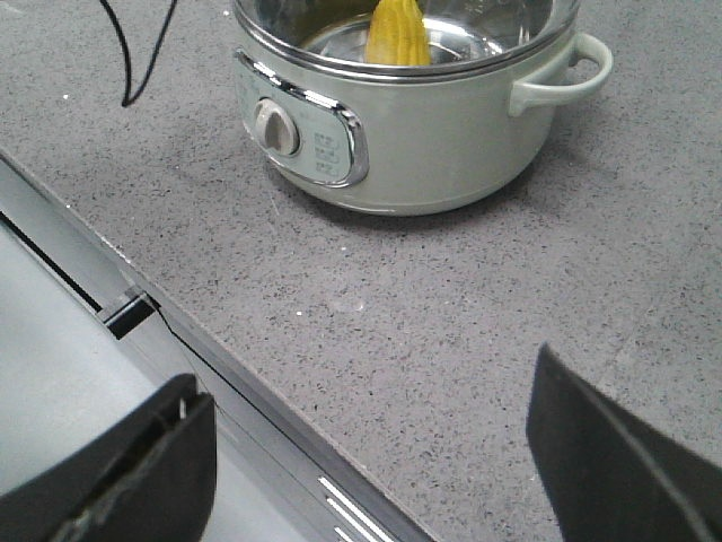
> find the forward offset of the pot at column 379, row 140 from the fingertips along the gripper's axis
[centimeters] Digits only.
25.0
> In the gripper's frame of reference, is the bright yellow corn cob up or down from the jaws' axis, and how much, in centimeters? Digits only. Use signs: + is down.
-7.5
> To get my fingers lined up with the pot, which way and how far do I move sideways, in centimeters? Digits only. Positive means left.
-0.9
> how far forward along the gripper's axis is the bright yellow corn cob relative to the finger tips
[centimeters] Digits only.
33.8
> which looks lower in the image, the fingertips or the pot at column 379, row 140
the fingertips
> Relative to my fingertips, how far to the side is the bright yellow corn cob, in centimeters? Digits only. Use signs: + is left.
-2.4
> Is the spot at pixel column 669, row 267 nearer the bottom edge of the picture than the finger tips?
no
